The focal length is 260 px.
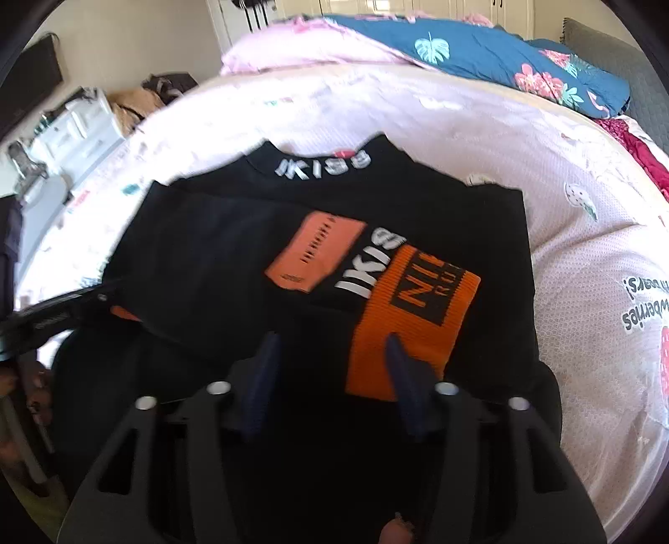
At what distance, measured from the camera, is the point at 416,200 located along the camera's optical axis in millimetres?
188

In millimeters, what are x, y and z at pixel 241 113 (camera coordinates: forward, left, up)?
(373, 163, 290)

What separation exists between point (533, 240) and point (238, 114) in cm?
46.9

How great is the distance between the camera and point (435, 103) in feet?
1.044

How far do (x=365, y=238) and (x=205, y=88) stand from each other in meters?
1.149

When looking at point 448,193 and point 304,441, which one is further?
point 448,193

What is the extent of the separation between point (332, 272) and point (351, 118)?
268 mm

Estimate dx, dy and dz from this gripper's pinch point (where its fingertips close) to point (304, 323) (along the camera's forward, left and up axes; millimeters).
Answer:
(7, 16, 10)

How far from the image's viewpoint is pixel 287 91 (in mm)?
420

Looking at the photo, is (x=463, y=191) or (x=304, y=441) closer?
(x=304, y=441)

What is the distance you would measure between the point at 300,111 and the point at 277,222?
10.42 inches

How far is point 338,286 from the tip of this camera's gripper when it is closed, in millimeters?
34

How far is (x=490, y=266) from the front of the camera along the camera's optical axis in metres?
0.145

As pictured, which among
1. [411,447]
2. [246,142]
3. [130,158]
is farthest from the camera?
[130,158]

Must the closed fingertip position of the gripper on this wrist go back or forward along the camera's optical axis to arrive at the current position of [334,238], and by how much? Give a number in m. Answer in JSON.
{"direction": "forward", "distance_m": 0.039}

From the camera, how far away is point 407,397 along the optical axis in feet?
0.257

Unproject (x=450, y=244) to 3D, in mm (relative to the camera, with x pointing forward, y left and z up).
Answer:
(160, -80, 21)

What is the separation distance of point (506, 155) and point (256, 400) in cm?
34.0

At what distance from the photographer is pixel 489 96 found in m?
0.349

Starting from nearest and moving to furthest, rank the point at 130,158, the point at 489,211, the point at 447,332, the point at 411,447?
the point at 411,447
the point at 447,332
the point at 489,211
the point at 130,158

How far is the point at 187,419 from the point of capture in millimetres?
57

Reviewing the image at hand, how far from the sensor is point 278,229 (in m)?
0.184

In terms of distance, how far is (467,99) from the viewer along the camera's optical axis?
1.062ft

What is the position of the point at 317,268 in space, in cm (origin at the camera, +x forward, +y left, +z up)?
(15.7, 0.9, 0.4)

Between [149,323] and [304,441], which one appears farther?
[149,323]

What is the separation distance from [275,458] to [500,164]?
329mm

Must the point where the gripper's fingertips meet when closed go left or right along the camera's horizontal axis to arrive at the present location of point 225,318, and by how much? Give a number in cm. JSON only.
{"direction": "left", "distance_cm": 6.8}
